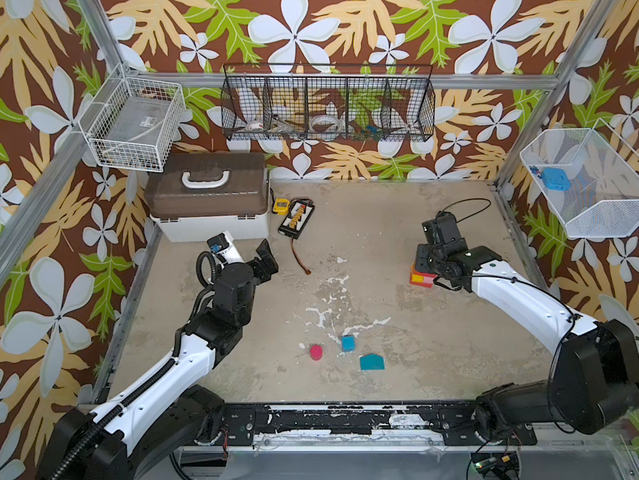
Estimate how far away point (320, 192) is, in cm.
120.5
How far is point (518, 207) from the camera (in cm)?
118.7
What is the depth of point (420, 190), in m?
1.209
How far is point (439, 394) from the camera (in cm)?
80.3
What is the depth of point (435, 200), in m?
1.186
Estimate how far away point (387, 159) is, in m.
1.203
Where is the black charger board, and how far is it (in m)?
(302, 208), 1.128 m
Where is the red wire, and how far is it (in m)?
(307, 271), 1.001 m
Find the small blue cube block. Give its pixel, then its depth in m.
(349, 343), 0.869 m
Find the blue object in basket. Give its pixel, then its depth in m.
(557, 178), 0.874 m
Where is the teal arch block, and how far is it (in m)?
(369, 362), 0.851 m
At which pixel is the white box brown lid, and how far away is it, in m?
(235, 192), 0.890 m
